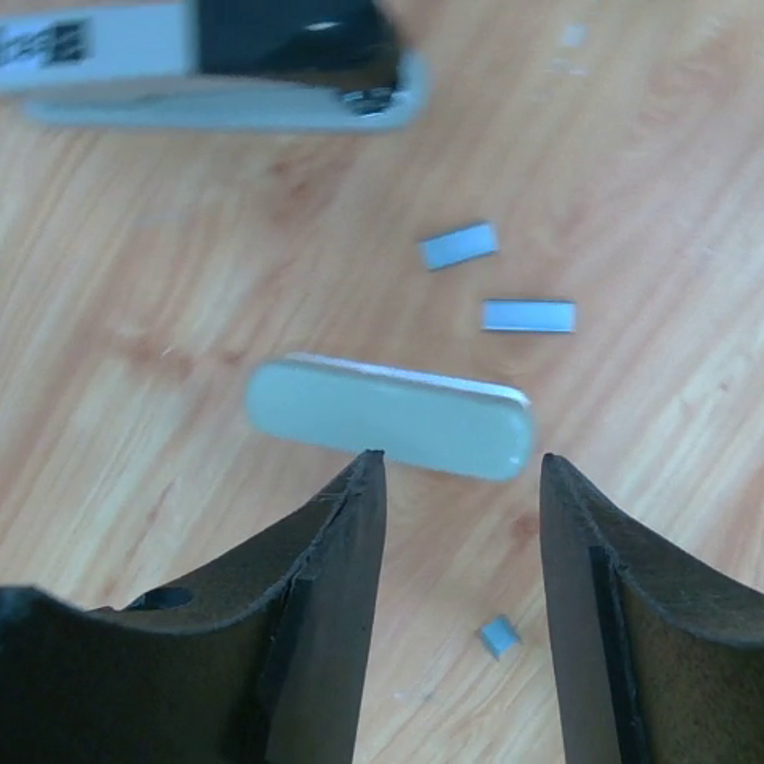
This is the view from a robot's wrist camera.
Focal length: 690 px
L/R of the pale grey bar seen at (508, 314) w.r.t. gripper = right
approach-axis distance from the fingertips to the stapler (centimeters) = 13.7
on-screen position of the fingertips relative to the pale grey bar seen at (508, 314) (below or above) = below
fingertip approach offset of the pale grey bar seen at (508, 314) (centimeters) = 11.9
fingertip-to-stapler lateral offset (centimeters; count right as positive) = -8.6
